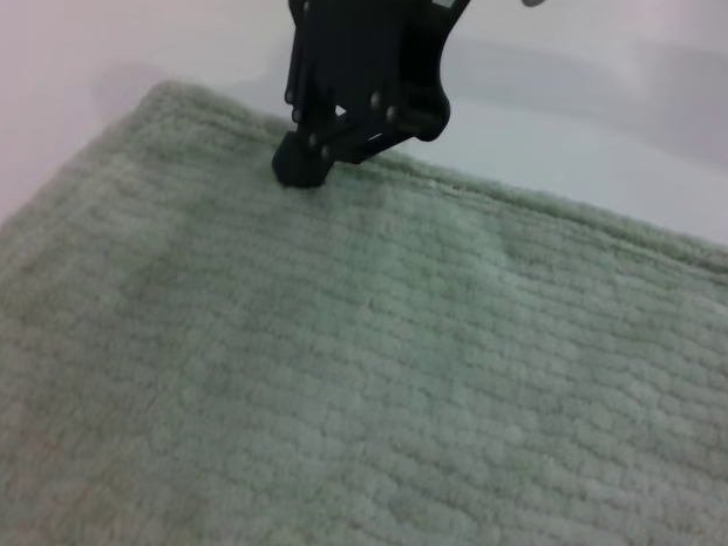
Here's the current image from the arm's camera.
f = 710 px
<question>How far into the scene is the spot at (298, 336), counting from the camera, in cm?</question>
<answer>Roughly 25.5 centimeters.</answer>
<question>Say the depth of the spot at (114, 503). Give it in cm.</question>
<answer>Looks like 20.6 centimeters.</answer>
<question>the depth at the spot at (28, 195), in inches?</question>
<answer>It's about 11.4 inches away.</answer>
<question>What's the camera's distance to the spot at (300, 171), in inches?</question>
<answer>Estimated at 12.1 inches.</answer>
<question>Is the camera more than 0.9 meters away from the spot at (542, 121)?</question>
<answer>No</answer>
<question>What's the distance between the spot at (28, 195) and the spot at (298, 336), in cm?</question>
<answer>Estimated: 13.0 centimeters.</answer>
